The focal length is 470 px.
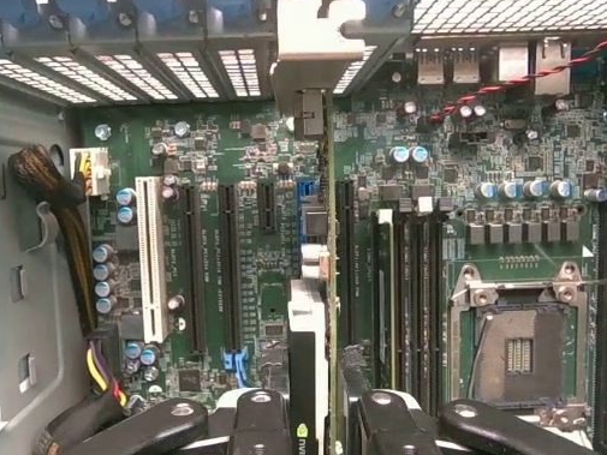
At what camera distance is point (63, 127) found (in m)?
0.238

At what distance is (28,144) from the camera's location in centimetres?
20.3

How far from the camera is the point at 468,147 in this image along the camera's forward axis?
257 mm

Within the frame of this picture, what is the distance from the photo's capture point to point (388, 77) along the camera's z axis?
250 millimetres

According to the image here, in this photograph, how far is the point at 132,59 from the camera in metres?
0.158

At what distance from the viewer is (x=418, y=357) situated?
0.263 meters

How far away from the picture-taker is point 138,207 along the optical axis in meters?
0.238

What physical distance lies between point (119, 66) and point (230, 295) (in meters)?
0.133

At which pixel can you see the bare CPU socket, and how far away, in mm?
(518,340), 267 mm

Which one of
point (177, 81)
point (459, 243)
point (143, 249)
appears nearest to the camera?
point (177, 81)

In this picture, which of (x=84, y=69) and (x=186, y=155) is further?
(x=186, y=155)

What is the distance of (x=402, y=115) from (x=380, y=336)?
0.117 m

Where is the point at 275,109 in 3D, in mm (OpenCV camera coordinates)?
(-15, -63, 250)

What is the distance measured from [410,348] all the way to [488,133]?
123 mm

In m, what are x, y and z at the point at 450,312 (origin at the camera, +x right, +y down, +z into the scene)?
(0.080, 0.047, 0.264)

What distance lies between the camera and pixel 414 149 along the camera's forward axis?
0.818 feet

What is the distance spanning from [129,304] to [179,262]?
0.036 meters

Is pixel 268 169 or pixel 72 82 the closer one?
pixel 72 82

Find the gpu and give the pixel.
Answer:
(309, 317)
